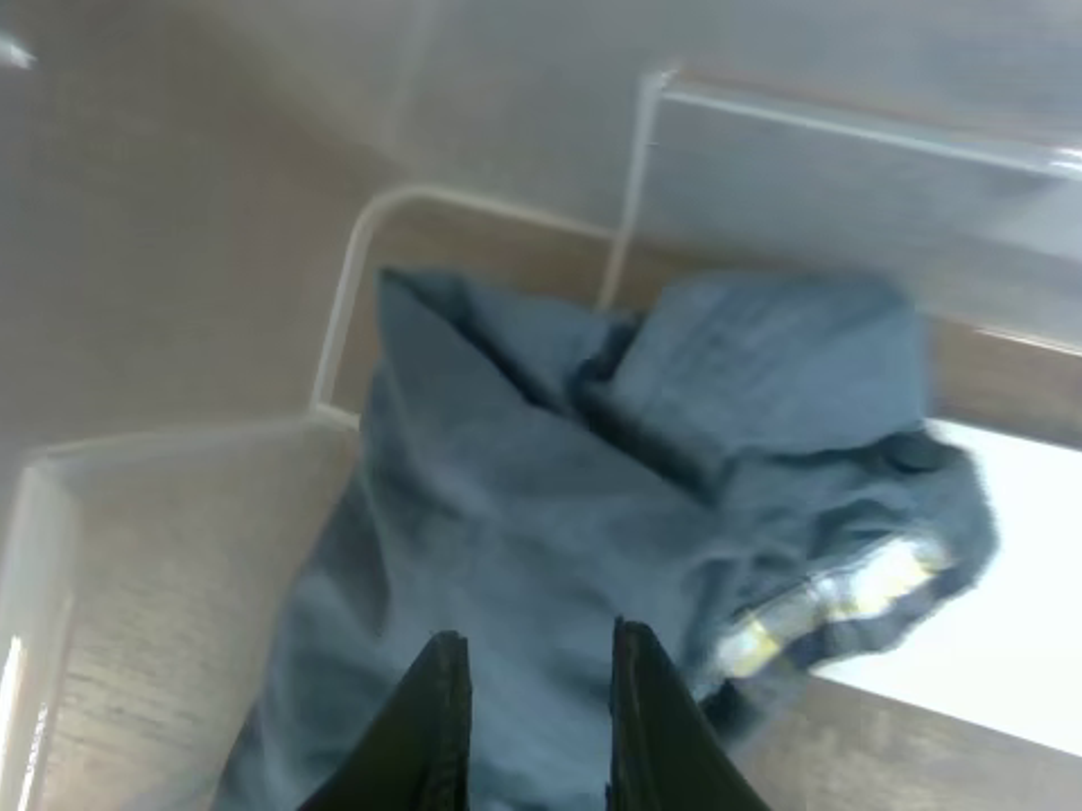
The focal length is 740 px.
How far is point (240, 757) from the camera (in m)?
0.187
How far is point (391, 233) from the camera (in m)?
0.216
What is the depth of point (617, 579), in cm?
14.4
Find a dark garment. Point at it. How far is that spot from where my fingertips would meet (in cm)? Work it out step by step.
Where the fingertips would meet: at (509, 670), depth ≈ 9.5 cm
Dark garment: at (669, 468), depth ≈ 15.2 cm
Forward = object depth - fingertip depth = 15.2 - 9.5 = 5.7 cm
Right of the fingertips ≈ 3.3 cm
Down from the fingertips ≈ -2.1 cm
Total distance = √(forward² + right² + down²) = √(5.7² + 3.3² + (-2.1)²) = 6.9 cm
